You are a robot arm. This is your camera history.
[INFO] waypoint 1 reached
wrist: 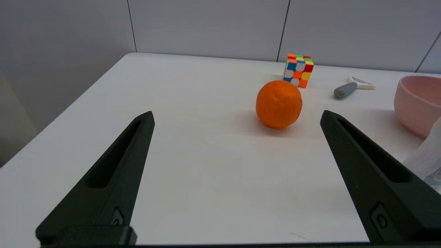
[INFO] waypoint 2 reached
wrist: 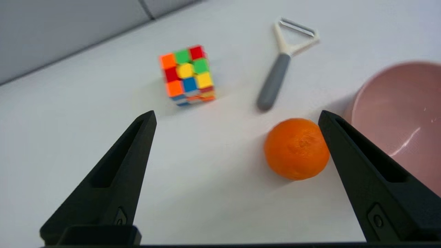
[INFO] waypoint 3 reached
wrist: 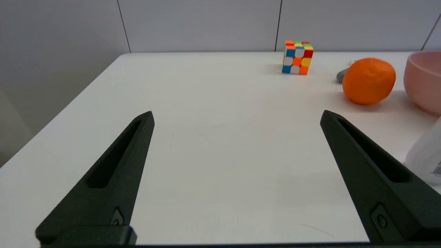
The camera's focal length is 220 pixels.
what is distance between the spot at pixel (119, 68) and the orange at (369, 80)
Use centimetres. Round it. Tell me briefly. About 52 cm.
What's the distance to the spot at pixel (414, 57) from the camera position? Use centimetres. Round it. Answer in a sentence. Its depth is about 38 cm.
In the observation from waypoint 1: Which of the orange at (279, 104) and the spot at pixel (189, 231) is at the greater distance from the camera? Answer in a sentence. The orange at (279, 104) is the more distant one.
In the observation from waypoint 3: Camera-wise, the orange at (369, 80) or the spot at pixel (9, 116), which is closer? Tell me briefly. Closer: the orange at (369, 80)
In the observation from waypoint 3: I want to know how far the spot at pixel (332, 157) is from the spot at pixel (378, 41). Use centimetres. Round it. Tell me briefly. Around 49 cm.
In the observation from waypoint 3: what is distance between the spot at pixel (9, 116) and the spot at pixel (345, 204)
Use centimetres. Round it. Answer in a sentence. My estimate is 102 cm.
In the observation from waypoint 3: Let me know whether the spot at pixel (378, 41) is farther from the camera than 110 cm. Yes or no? No
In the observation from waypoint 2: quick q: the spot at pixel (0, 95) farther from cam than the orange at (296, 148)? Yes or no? Yes
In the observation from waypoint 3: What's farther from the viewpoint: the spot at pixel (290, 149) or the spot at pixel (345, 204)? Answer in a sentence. The spot at pixel (290, 149) sits farther back.
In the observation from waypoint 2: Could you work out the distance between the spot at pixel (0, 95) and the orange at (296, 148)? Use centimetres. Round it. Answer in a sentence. The distance is about 45 cm.
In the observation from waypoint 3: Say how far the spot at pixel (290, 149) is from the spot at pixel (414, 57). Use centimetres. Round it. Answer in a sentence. It comes to 29 cm.
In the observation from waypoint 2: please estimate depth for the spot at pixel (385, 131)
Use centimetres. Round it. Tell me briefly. Maybe 30 cm.
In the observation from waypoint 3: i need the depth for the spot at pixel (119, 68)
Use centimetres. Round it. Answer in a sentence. The depth is 53 cm.
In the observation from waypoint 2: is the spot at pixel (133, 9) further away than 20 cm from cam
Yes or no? Yes
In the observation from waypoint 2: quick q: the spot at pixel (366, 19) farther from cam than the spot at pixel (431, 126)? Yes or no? Yes
